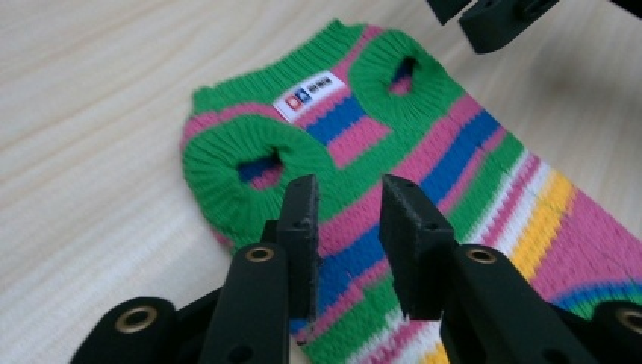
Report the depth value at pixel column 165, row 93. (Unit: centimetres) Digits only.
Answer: 16.8
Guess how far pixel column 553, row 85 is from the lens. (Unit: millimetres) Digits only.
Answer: 230
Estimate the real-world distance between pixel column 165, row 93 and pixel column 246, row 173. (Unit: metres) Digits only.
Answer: 0.066
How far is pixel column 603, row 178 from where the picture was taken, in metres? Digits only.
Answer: 0.198
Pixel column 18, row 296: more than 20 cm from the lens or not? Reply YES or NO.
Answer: NO
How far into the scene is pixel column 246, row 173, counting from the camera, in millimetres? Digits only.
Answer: 147
